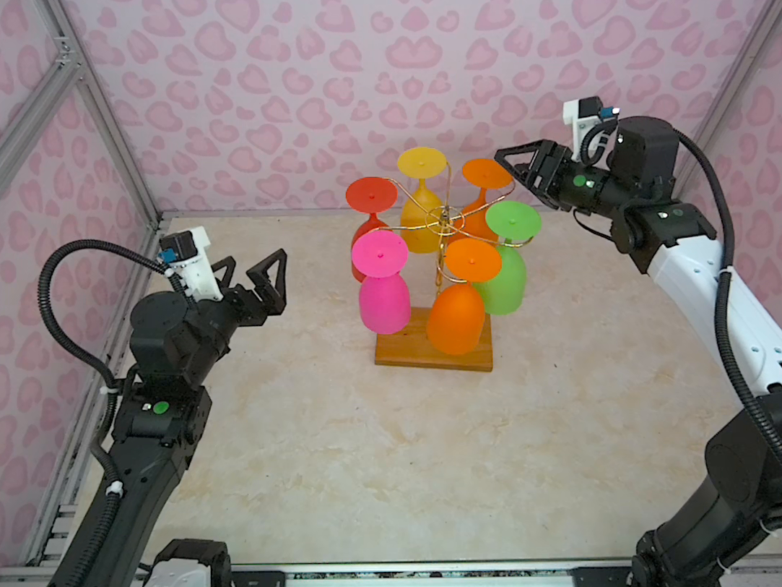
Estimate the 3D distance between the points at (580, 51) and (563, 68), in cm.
4.1
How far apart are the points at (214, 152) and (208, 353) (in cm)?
63.0
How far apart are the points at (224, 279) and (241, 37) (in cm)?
46.6
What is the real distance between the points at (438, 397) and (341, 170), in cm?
52.6
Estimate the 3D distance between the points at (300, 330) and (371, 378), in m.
0.169
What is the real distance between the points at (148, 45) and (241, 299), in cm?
58.6
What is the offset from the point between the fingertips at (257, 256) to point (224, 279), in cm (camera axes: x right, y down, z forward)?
-4.7, 3.2, 1.0
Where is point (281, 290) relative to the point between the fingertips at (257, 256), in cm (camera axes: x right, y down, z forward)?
4.3, 4.4, -5.5
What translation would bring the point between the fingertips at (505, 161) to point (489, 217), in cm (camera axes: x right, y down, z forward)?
-3.0, 8.3, -3.5
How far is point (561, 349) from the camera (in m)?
1.009
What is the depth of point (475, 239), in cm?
75.1
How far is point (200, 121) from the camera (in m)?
1.080
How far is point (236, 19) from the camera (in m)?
0.933
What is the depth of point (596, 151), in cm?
70.4
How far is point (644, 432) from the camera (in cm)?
90.6
